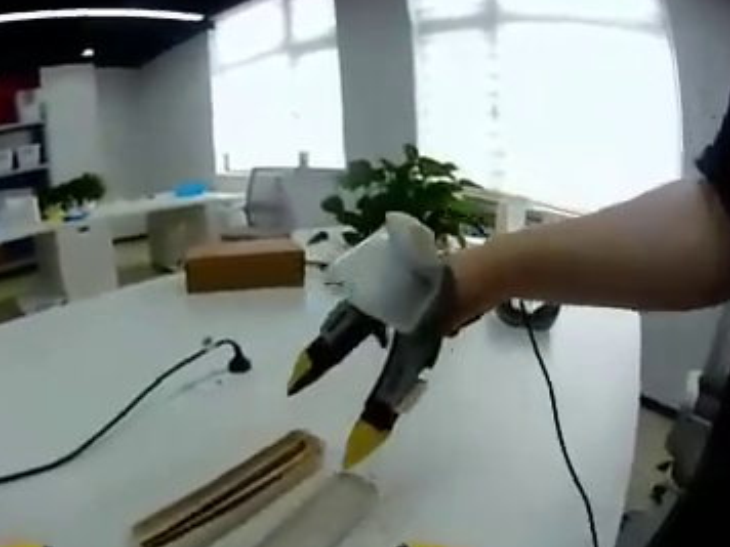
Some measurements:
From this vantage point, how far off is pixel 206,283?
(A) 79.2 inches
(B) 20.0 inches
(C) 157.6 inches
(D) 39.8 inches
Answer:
D
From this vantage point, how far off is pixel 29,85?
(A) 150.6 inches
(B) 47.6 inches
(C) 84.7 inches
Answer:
A
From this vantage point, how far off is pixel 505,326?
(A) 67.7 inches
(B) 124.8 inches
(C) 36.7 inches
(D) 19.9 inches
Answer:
C
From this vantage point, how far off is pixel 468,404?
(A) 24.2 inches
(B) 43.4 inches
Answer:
A
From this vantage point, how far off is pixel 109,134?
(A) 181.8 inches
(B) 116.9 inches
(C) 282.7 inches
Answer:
A
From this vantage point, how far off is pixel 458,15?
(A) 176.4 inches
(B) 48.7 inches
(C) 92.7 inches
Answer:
C
